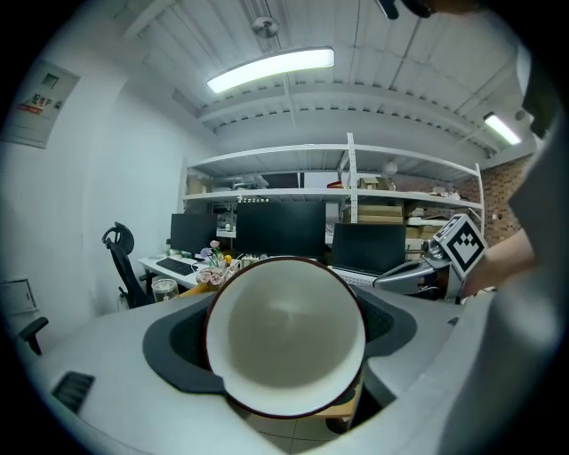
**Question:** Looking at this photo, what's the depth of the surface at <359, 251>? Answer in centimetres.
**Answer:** 60.8 cm

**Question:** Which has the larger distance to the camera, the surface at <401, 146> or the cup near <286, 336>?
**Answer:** The surface at <401, 146>

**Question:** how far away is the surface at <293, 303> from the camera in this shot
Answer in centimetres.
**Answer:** 8.2 cm

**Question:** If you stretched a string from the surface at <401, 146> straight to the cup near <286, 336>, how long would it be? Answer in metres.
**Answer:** 2.666 m

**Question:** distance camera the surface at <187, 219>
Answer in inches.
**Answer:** 42.3 in

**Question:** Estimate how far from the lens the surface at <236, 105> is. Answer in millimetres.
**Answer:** 1371 mm

